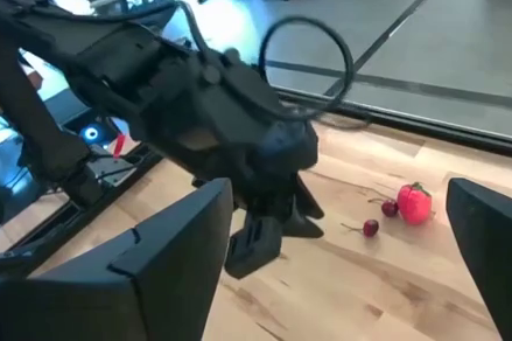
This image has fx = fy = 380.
Query: how much to move the arm left or right and up or down so it lines up with the red fruit @ (413,199)
Measure in inches. Answer in JSON. Use signs: + is left and down.
Result: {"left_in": -4.5, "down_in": 7.7}
Query: What forward advance puts the fingertips level with the red fruit @ (413,199)? Measure in inches. Answer in JSON.
Result: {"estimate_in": 12.6}
